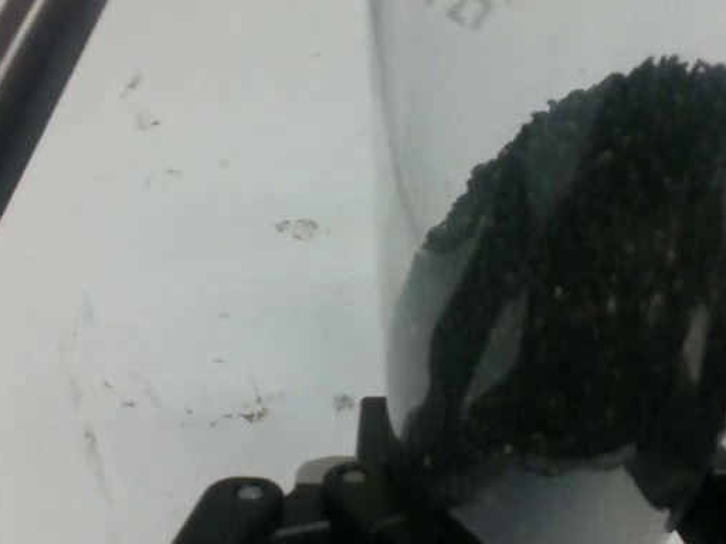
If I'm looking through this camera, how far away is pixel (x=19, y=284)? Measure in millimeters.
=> about 400 millimeters
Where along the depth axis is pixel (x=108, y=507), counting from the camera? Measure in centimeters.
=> about 32 centimeters
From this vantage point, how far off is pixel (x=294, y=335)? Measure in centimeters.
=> about 35 centimeters
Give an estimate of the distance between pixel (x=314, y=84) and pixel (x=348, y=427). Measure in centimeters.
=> about 21 centimeters
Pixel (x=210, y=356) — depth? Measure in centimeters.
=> about 35 centimeters
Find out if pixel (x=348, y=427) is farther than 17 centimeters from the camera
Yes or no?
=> yes
